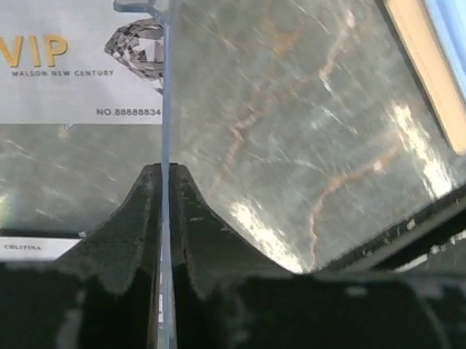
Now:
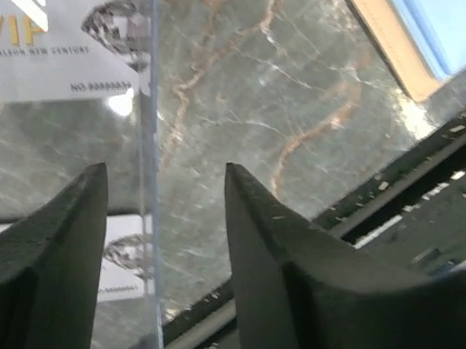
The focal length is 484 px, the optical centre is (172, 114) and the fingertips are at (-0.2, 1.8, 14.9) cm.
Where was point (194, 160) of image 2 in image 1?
[240, 195]
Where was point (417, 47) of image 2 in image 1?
[465, 102]
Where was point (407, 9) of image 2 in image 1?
[461, 67]
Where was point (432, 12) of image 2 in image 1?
out of view
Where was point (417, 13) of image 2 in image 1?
out of view
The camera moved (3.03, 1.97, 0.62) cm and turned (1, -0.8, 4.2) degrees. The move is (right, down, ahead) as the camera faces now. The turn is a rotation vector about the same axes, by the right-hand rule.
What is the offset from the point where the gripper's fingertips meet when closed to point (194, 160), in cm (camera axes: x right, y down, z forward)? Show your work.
Same point in image 1: (240, 195)
Lens distortion: small
With the camera's turn undone = (240, 195) rotated by (-1, 0.8, -4.2) degrees = (253, 198)
Disparity in x = 253 - 194 = 59 px
Pixels from centre = 253 - 172 = 81 px
Depth = (focal length * move right - pixels from centre * move ahead) / disparity = (484 * 3.03 - 81 * 0.62) / 59 = (1466.52 - 50.22) / 59 = 1416.3 / 59 = 24.0 cm
Right of the camera = (x - centre x) * depth / focal length = (194 - 172) * 24.0 / 484 = 1.1 cm
Down from the camera = (y - centre y) * depth / focal length = (160 - 114) * 24.0 / 484 = 2.3 cm
From the fingertips = (right, down, depth) - fingertips = (1.1, 2.3, 24.0) - (-0.2, 1.8, 14.9) = (1.3, 0.5, 9.1) cm
Is that point where the fingertips would close? no
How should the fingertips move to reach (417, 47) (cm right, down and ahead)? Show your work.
Same point in image 1: (465, 102)
Lens distortion: small
With the camera's turn undone = (465, 102) rotated by (-1, 0.8, -4.2) degrees = (473, 89)
Disparity in x = 473 - 417 = 56 px
Pixels from centre = 473 - 172 = 301 px
Depth = (focal length * move right - pixels from centre * move ahead) / disparity = (484 * 3.03 - 301 * 0.62) / 56 = (1466.52 - 186.62) / 56 = 1279.9 / 56 = 22.9 cm
Right of the camera = (x - centre x) * depth / focal length = (417 - 172) * 22.9 / 484 = 11.6 cm
Down from the camera = (y - centre y) * depth / focal length = (47 - 114) * 22.9 / 484 = -3.2 cm
From the fingertips = (right, down, depth) - fingertips = (11.6, -3.2, 22.9) - (-0.2, 1.8, 14.9) = (11.8, -5.0, 8.0) cm
Is that point where the fingertips would close? no
